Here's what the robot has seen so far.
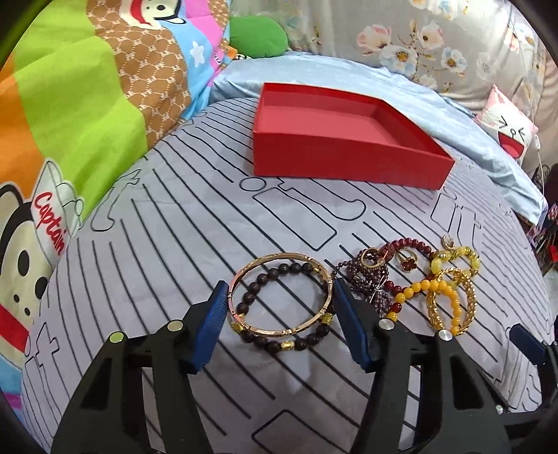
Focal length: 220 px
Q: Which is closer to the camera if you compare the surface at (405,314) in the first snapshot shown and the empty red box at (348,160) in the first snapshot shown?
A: The surface at (405,314) in the first snapshot shown
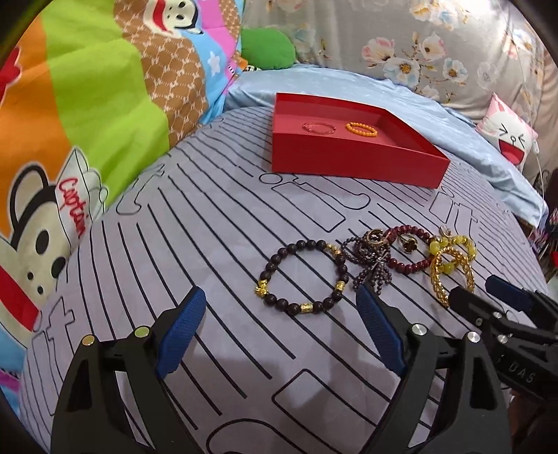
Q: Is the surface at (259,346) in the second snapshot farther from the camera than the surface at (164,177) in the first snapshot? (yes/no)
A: No
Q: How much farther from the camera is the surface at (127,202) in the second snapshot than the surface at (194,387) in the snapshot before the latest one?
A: 0.101 meters
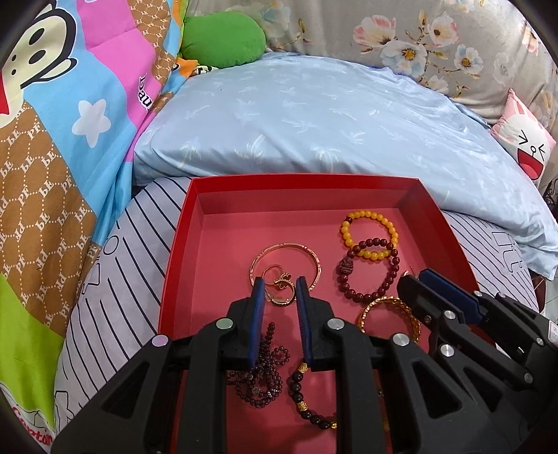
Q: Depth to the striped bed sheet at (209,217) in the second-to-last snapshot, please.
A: About 0.185 meters
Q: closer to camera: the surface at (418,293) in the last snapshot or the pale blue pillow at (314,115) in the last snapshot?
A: The surface at (418,293) in the last snapshot
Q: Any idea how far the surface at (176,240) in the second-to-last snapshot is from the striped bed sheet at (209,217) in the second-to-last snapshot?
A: About 0.037 meters
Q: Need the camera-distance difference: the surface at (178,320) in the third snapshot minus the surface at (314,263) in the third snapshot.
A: About -0.058 meters
